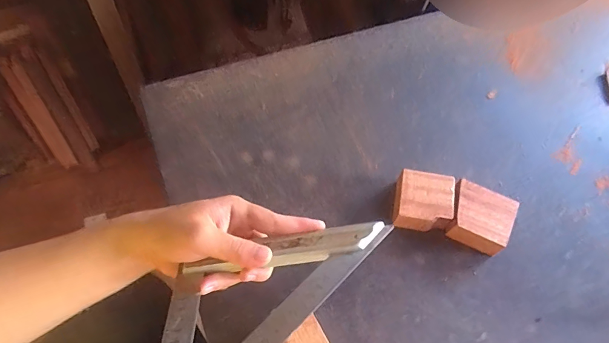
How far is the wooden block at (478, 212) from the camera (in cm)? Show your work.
Endpoints: (455, 206), (512, 230)
Real size ≈ 6.4 cm
Size in the image = √((512 − 455)² + (230 − 206)²) = 62 px
Focal length ≈ 400 px
Distance from the camera = focal length × real size / size in the image = 400 × 6.4 / 62 = 41.3 cm
